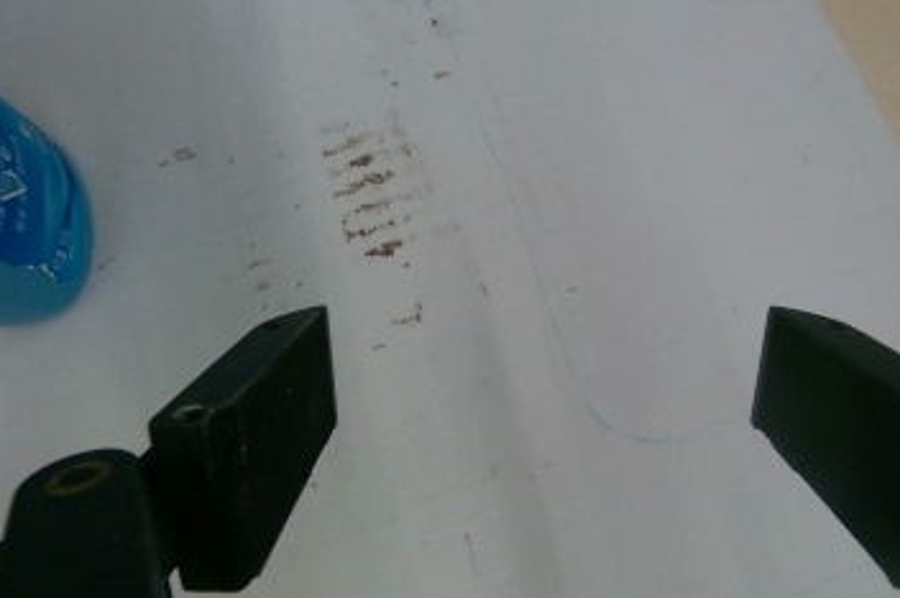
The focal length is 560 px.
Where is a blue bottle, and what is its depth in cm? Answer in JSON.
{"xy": [21, 218], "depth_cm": 19.9}
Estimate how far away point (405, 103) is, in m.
0.27
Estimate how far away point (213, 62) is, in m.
0.27
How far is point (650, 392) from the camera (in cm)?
24.0
